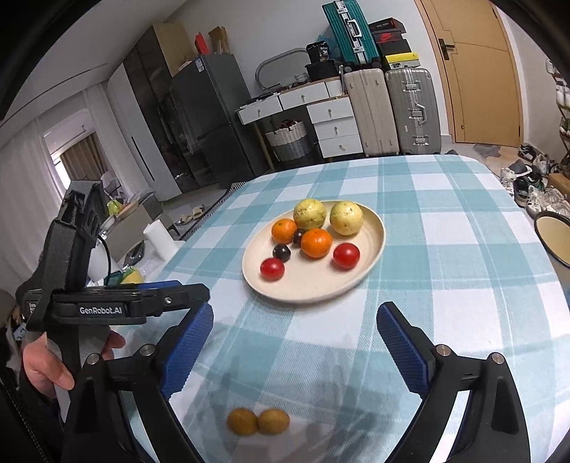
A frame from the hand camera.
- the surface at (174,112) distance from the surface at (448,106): 2.95 metres
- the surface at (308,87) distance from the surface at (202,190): 1.92 metres
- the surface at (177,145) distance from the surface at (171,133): 0.18 metres
